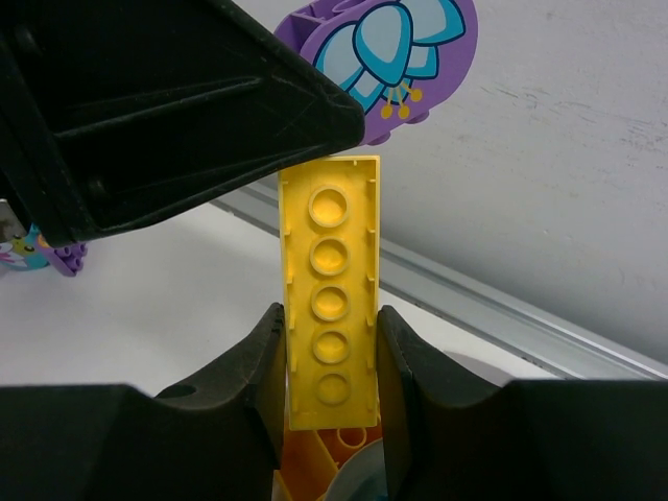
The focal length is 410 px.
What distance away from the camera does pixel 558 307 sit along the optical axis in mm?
318

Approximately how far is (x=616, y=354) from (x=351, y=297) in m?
0.248

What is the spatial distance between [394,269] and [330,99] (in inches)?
9.46

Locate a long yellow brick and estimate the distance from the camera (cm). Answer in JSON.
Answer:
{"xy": [331, 293], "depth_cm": 13.7}

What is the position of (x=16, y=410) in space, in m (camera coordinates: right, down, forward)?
(-0.026, 0.013, 0.033)

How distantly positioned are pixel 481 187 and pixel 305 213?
0.649 ft

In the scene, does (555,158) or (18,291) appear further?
(18,291)

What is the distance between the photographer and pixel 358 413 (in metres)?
0.143

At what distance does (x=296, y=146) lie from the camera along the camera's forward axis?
11.3 cm

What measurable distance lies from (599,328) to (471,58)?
0.870 ft

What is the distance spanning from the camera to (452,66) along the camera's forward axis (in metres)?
0.126

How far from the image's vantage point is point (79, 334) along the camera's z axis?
29.8 cm

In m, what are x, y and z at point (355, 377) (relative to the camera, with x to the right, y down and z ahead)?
(0.006, 0.043, 0.141)

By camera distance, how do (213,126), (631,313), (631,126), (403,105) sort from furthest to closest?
(631,313)
(631,126)
(403,105)
(213,126)

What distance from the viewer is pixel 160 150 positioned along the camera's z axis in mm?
97

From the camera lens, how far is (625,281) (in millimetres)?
272

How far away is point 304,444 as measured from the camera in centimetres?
16.3

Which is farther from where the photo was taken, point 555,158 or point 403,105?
point 555,158
